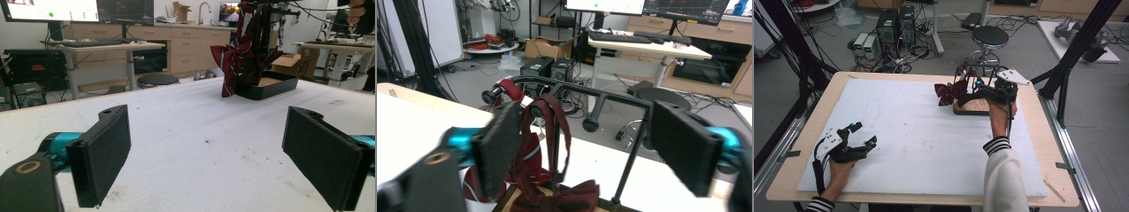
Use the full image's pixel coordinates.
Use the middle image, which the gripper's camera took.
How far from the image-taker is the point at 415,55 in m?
1.11

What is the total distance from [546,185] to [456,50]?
2.33 metres

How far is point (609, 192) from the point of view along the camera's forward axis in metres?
0.30

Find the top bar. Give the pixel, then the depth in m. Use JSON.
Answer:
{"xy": [589, 90], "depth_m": 0.183}

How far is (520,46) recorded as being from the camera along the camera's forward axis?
2.93m

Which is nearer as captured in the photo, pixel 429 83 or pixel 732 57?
pixel 429 83

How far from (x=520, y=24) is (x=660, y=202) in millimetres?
3155

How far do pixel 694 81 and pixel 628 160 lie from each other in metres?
2.42

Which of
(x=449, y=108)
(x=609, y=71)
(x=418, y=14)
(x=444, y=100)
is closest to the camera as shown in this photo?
(x=449, y=108)

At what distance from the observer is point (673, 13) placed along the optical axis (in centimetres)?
137.9

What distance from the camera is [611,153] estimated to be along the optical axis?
1.313ft

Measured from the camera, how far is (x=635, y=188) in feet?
1.04

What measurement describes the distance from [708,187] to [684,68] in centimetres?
250.2

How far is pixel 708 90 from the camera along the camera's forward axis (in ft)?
7.06

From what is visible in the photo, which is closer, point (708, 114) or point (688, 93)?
point (708, 114)

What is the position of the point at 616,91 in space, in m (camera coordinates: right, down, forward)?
(0.567, -0.162, 2.090)

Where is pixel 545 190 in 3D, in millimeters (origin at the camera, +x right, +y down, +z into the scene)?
(-28, 126, 286)

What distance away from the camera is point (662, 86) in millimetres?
2310
